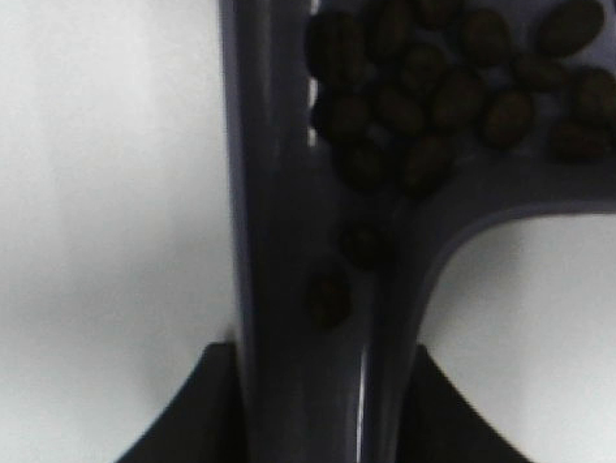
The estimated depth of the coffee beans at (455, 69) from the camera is 11.6 cm.
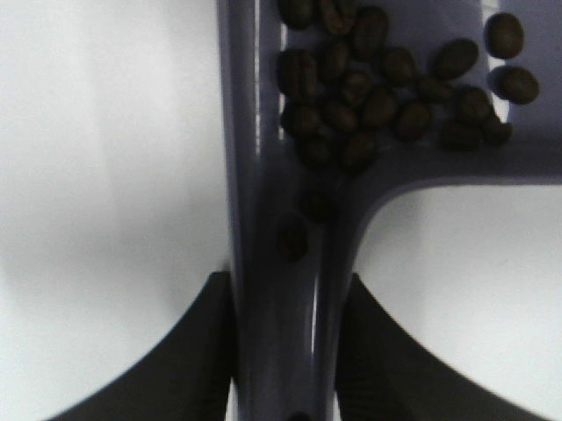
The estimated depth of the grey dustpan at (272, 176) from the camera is 12.6 cm.
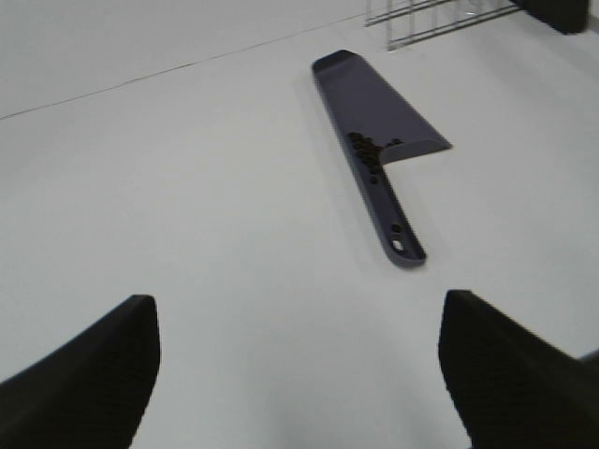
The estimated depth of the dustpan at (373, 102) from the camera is 58.7 cm.
